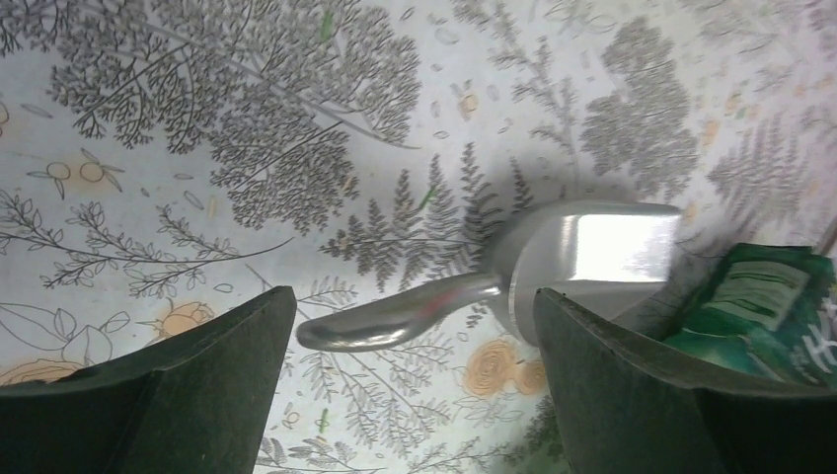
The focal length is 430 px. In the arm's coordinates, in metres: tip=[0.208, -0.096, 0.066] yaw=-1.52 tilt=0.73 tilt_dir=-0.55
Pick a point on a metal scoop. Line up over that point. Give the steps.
Metal scoop: pixel (602, 247)
Going straight down, the gripper lands at: (358, 248)
Gap right in the image ≈ 0.134 m
Gap up in the image ≈ -0.011 m
Image right, in the arm's axes = (cos(yaw), sin(yaw)) = (cos(-1.52), sin(-1.52)) = (0.051, -0.999)
Image up, in the arm's axes = (-sin(yaw), cos(yaw)) = (0.999, 0.051)
Move = gap right · image right + gap up · image up = 0.134 · (0.051, -0.999) + (-0.011) · (0.999, 0.051) = (-0.004, -0.134) m
New position = tip + move = (0.208, -0.096) + (-0.004, -0.134) = (0.204, -0.230) m
Length of the move = √((-0.004)² + (-0.134)²) = 0.134 m
Lined up before moving (within 0.02 m)? 0.134 ≥ 0.02, so no
